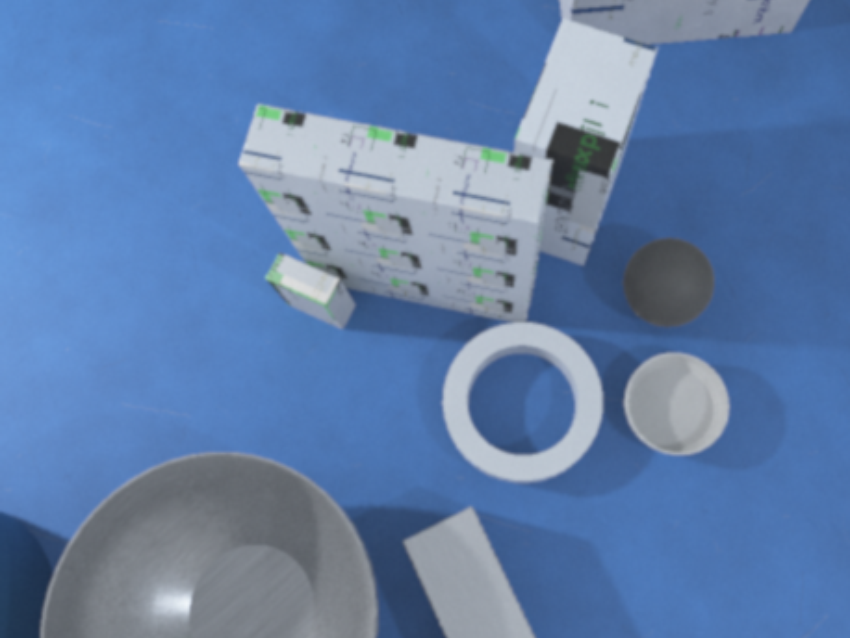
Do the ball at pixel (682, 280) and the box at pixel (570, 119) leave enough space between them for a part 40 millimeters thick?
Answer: No
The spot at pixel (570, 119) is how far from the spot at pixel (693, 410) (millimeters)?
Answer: 230 millimeters
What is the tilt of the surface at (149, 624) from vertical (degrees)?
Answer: 48 degrees
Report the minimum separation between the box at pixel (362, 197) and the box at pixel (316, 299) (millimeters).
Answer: 5 millimeters
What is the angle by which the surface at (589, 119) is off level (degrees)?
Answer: 0 degrees
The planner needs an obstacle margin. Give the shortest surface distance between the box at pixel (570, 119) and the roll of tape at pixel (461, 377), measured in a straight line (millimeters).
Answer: 59 millimeters
